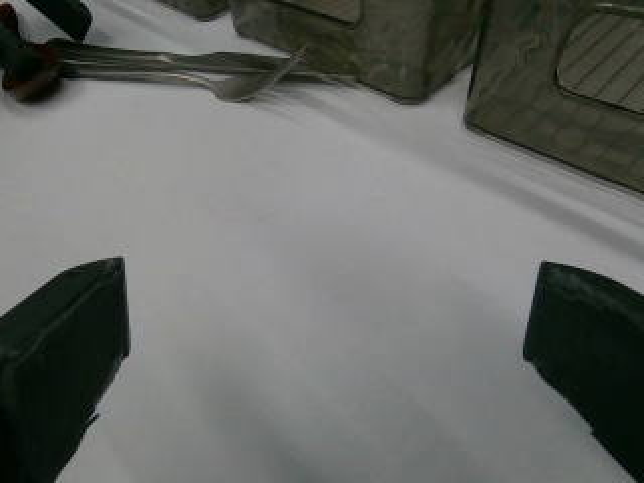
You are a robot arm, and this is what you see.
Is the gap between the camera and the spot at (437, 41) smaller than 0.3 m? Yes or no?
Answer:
Yes.
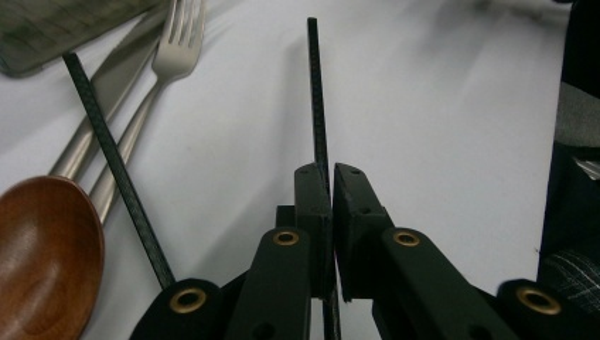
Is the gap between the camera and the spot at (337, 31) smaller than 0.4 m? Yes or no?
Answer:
Yes.
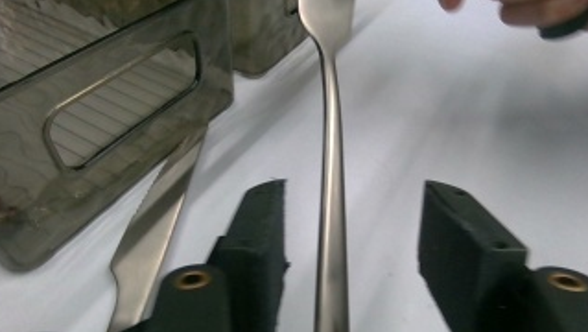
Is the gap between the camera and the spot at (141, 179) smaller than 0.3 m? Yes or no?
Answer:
Yes.
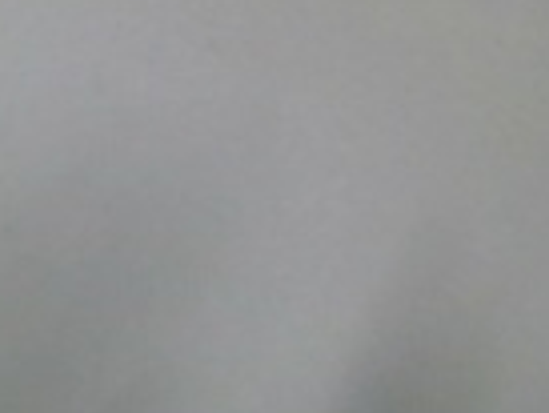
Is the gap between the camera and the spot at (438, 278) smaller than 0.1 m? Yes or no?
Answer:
No.
